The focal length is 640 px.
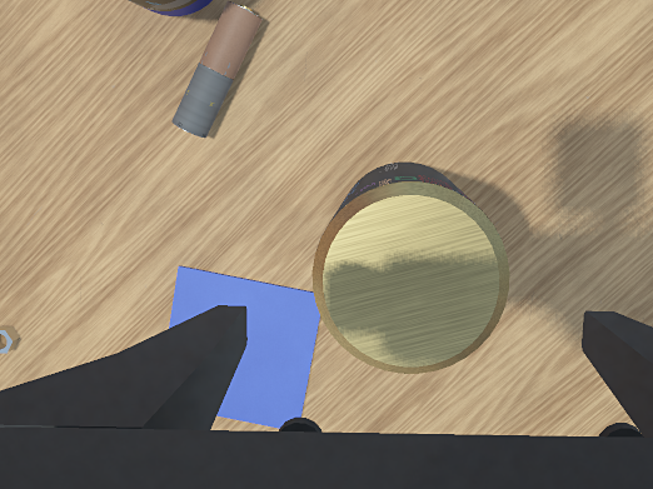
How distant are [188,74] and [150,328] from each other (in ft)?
0.446

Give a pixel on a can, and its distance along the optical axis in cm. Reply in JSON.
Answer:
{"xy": [409, 272], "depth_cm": 21.0}

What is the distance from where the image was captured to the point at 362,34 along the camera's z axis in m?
0.314

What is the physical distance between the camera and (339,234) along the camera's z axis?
210 millimetres

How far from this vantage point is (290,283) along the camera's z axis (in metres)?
0.341

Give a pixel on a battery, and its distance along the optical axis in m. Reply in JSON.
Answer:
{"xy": [217, 69], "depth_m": 0.307}

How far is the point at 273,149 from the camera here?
329 millimetres

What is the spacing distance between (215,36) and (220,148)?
5.6 cm

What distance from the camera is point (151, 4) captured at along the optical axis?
29.0 cm

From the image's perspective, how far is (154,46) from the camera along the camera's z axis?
32.6 cm

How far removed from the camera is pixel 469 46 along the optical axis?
0.310 m

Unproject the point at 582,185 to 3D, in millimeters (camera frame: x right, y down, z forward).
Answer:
(129, -30, 317)

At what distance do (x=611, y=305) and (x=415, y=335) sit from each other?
0.163m

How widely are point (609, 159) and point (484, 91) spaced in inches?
2.82

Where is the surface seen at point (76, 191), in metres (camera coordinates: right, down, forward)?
(-0.130, -0.028, 0.344)

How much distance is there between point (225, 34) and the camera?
0.303 metres

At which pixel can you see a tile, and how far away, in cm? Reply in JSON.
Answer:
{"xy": [270, 344], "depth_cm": 34.6}
